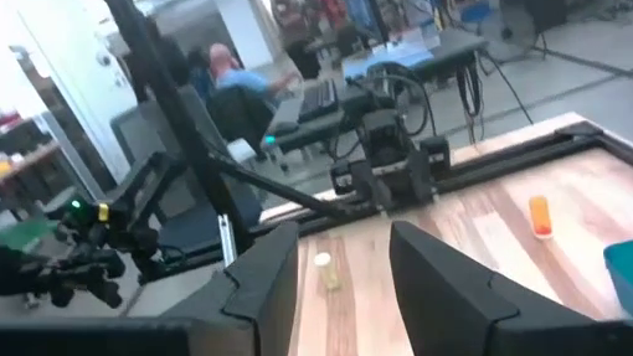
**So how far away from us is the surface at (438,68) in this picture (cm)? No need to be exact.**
The surface at (438,68) sits about 125 centimeters away.

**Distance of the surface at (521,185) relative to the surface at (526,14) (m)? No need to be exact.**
Best guess: 4.28 meters.

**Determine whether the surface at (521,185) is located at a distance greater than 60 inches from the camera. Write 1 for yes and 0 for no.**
0

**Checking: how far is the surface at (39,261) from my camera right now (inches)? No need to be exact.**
The surface at (39,261) sits about 30 inches away.

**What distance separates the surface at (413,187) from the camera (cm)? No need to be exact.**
Somewhere near 79 centimeters.

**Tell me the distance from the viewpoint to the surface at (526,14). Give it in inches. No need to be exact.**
166 inches.

